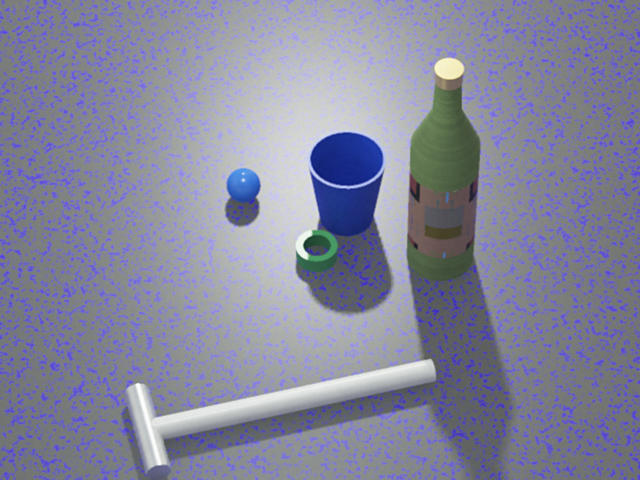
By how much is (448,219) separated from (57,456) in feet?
1.63

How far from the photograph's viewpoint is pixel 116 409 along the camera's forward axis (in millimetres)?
2728

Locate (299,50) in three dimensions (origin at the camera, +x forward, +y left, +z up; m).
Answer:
(3.083, 0.025, 0.231)

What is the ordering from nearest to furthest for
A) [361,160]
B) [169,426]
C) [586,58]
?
[169,426] → [361,160] → [586,58]

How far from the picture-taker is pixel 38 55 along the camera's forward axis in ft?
10.10

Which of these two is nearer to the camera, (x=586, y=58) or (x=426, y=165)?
(x=426, y=165)

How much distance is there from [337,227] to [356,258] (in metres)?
0.04

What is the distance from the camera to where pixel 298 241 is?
2.86 m

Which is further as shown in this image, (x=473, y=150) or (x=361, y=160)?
(x=361, y=160)

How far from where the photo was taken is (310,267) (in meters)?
2.85

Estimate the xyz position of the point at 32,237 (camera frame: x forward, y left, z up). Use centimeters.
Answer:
(288.8, 32.9, 0.3)

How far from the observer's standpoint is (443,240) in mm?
2791

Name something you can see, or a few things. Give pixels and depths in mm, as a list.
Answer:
- hammer (256, 408): 2699 mm

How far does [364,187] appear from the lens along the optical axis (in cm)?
281.2

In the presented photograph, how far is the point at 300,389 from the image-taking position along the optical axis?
2.71 meters

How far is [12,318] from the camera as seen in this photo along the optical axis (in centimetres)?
281.1

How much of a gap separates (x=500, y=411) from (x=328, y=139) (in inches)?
14.85

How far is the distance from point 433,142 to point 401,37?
0.43m
